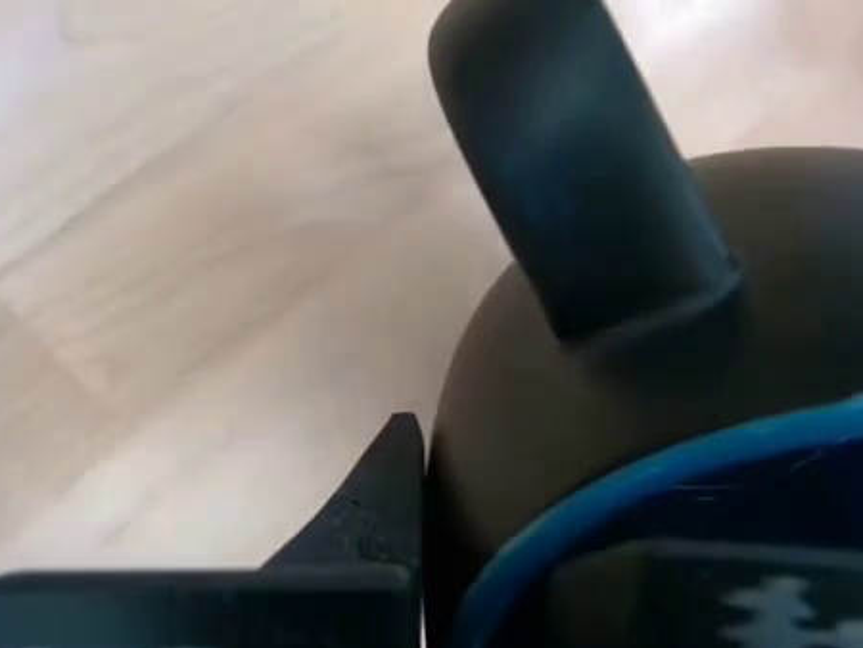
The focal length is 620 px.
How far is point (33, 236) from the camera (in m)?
0.131
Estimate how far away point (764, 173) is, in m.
0.083
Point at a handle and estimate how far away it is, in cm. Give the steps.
Location: (580, 171)
Endpoints: (486, 200), (659, 114)
Span in the image = sqrt((659 - 486)^2 + (200 - 114)^2) = 193 px
Actual span ≈ 2.0 cm
Distance = focal length * actual span / span in the image = 620 * 2.0 / 193 = 6.4 cm
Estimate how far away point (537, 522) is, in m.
0.061
